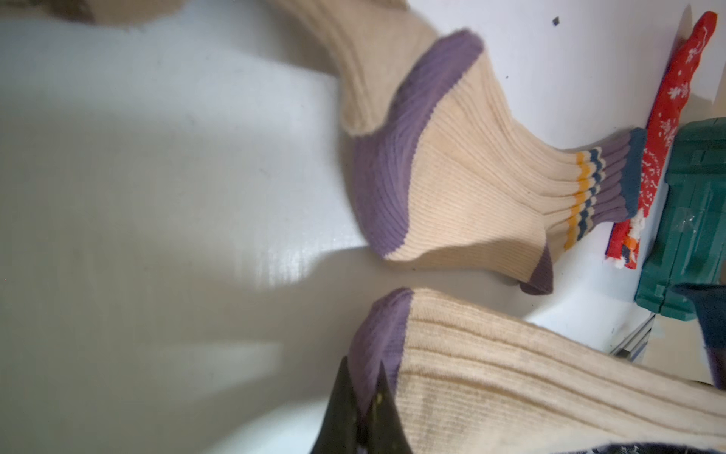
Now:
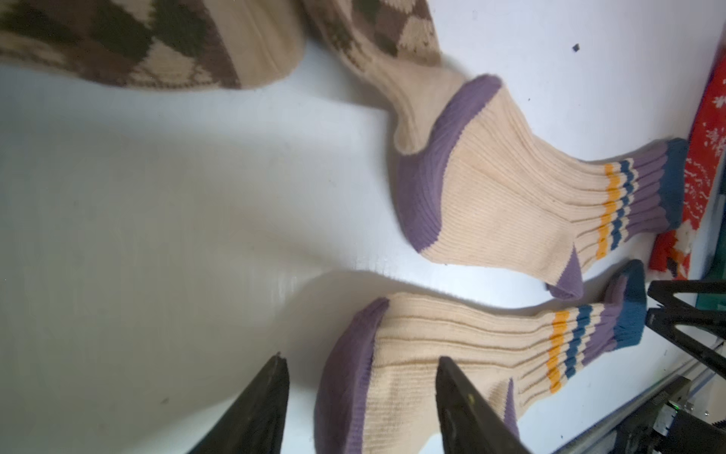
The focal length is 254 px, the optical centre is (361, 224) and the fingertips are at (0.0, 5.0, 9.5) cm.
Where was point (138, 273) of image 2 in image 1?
out of view
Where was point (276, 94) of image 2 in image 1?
[163, 39]
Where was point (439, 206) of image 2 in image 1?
[405, 202]
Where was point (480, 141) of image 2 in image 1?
[454, 123]
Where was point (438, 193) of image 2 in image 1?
[404, 186]
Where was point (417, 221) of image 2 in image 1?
[378, 222]
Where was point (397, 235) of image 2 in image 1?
[356, 237]
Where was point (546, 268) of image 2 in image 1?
[519, 264]
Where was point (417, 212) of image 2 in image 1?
[378, 212]
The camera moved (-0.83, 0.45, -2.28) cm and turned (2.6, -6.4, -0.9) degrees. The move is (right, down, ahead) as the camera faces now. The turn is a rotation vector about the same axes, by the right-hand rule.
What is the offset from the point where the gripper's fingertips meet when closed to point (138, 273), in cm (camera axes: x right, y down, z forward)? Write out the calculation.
Match in image 1: out of view, so can't triangulate
Depth ≈ 7.8 cm
Right of the camera = (x − centre x) × depth / focal length = (138 − 361) × 7.8 / 254 = -6.8 cm
Down from the camera = (y − centre y) × depth / focal length = (273 − 224) × 7.8 / 254 = 1.5 cm
From the fingertips = (right, down, depth) − fingertips = (-6.8, 1.5, 7.8) − (0.0, 5.0, 9.5) = (-6.8, -3.5, -1.7) cm
Between the fingers? no
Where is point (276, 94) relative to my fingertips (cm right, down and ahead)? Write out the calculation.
Match in image 1: (163, 39)
Lens distortion: small
Corrected for the turn = (163, 39) rotated by (-2.6, 6.4, 0.9) degrees = (213, 66)
Disparity in x = 213 − 276 = -63 px
Pixels from centre = 213 − 361 = -148 px
Depth = (focal length × move right − pixels from centre × move ahead) / disparity = (254 × (-0.83) − (-148) × (-2.28)) / (-63) = (-210.82 − 337.44) / (-63) = -548.26 / (-63) = 8.7 cm
Right of the camera ≈ -2.9 cm
Down from the camera ≈ -4.2 cm
From the fingertips = (right, down, depth) − fingertips = (-2.9, -4.2, 8.7) − (0.0, 5.0, 9.5) = (-2.9, -9.2, -0.8) cm
Between the fingers? no
